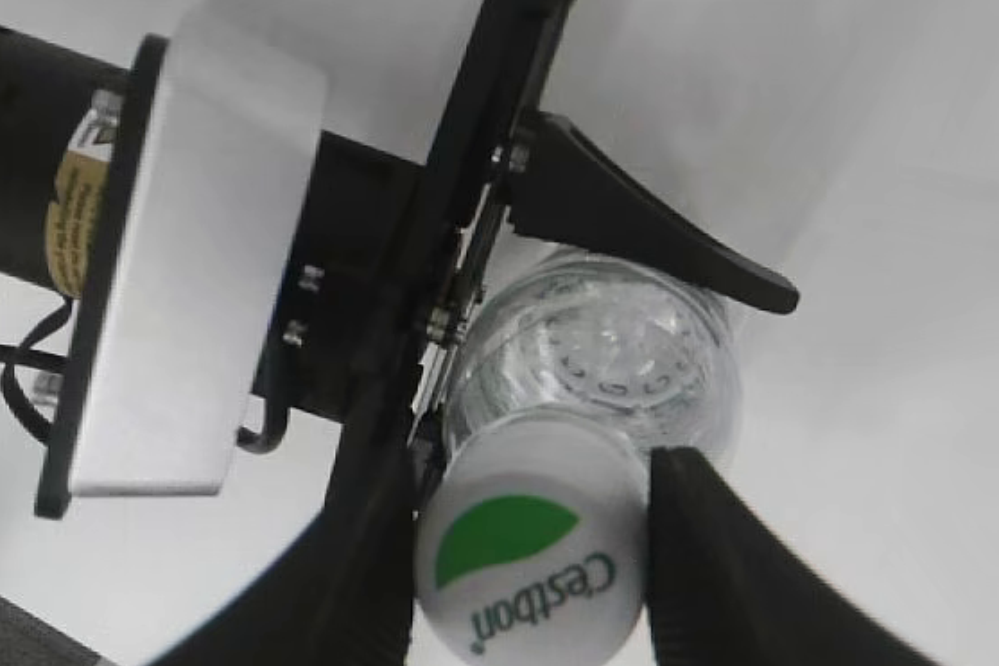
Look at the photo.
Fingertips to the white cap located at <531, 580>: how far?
1.5 cm.

